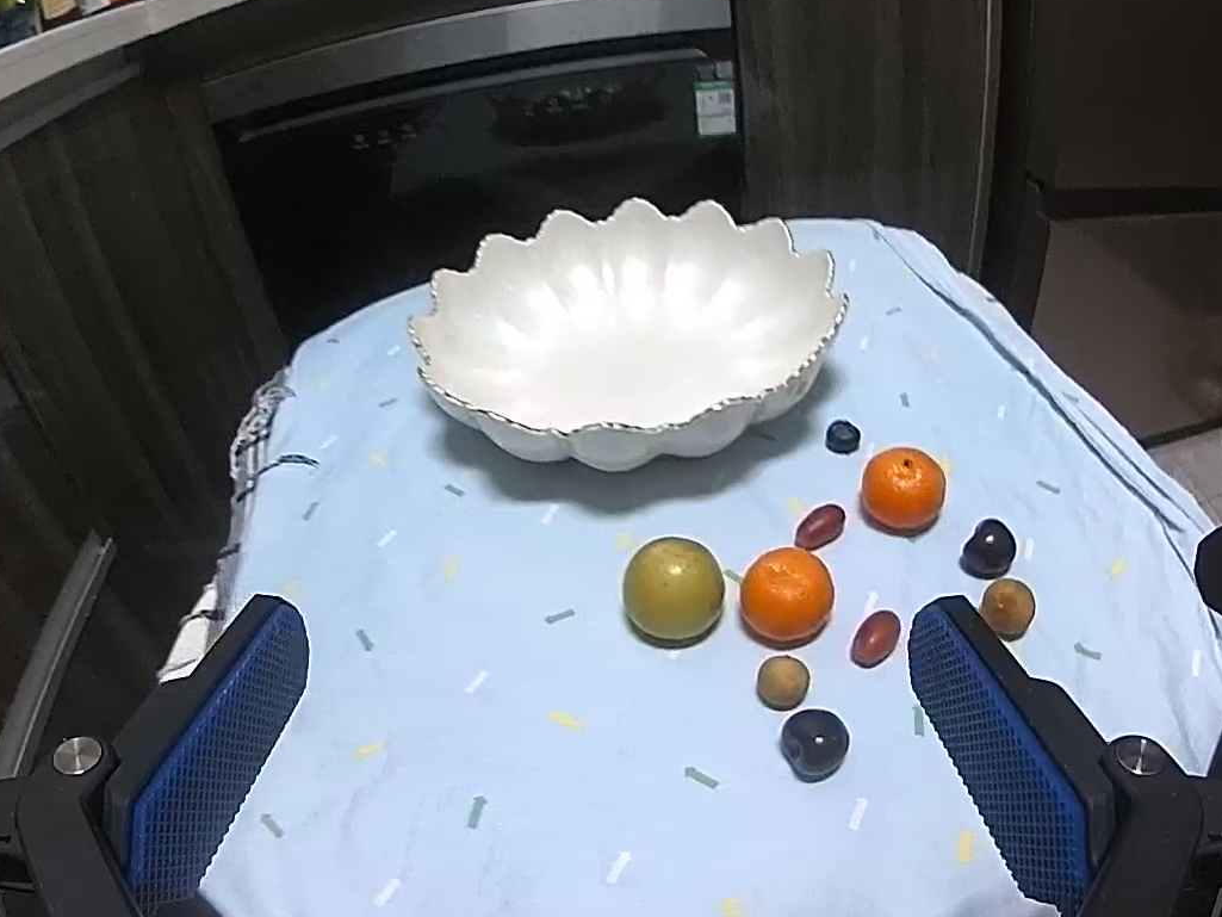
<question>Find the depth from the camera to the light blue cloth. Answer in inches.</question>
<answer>About 11.2in</answer>
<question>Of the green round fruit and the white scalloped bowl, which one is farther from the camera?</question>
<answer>The white scalloped bowl</answer>
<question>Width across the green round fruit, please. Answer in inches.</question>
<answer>About 1.8in</answer>
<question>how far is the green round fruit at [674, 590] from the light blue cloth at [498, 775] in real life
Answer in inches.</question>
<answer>About 4.5in</answer>
